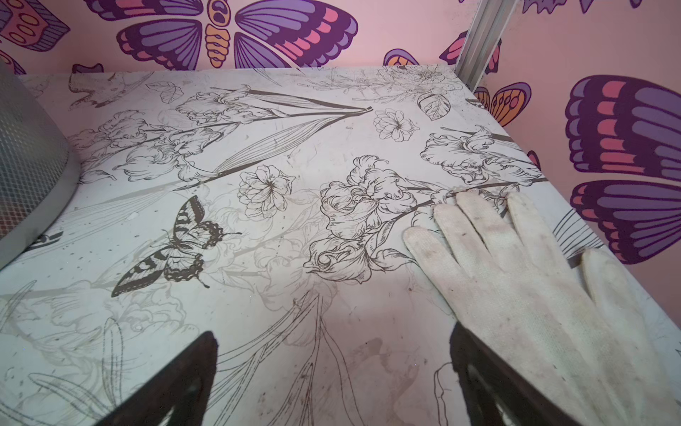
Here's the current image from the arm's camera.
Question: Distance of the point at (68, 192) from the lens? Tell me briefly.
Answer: 21.3cm.

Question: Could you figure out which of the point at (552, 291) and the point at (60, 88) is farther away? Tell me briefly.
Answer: That's the point at (60, 88).

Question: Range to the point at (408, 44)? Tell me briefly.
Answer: Close to 38.2cm.

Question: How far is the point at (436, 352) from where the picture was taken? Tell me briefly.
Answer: It's roughly 15.6cm from the lens.

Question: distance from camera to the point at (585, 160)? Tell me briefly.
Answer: It's roughly 26.2cm from the lens.

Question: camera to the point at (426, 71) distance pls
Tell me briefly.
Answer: Depth: 39.0cm.

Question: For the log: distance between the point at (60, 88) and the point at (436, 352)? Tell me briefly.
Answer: Around 52.5cm, point to point.

